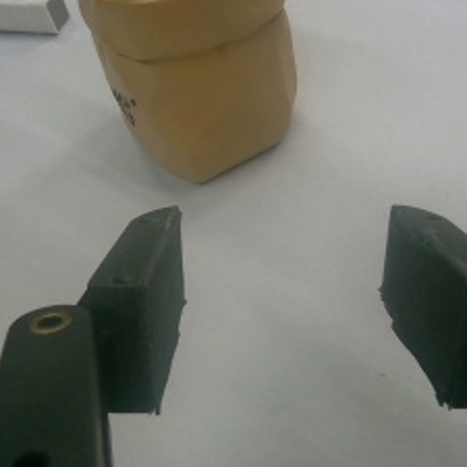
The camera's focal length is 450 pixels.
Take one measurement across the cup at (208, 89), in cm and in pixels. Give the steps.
Physical size ≈ 7.0 cm
Endpoints: (111, 89), (295, 89)
Size in pixels = 295 - 111 = 184 px
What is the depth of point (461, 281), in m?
0.075
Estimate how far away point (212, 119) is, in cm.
16.0
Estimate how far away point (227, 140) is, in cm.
16.9
